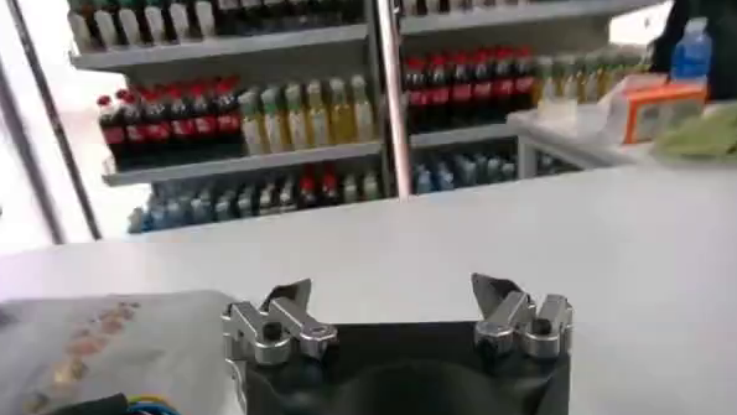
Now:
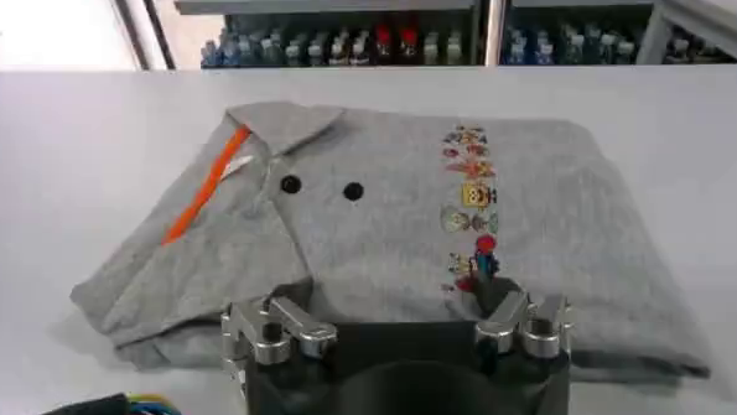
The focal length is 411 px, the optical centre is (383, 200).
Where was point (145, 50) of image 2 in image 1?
[61, 224]
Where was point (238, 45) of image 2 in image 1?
[167, 208]
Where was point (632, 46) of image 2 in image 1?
[512, 166]
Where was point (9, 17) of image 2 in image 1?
out of view
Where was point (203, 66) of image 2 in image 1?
[132, 231]
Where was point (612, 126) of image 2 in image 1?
[502, 227]
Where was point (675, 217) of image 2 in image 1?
[556, 282]
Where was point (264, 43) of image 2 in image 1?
[194, 203]
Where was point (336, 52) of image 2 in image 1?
[265, 203]
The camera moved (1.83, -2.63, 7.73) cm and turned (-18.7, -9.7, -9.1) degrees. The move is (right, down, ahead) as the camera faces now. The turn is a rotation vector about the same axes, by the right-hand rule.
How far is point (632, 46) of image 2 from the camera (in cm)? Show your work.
Same point in image 1: (512, 166)
Lens distortion: small
Corrected for the turn = (512, 166) rotated by (18.7, 9.7, 9.1) degrees = (624, 45)
Shift in x = 624 − 632 = -8 px, too small to triangulate
Depth by eye ≈ 114.6 cm
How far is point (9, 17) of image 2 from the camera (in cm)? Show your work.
Same point in image 1: out of view, so can't triangulate
Depth by eye ≈ 202.6 cm
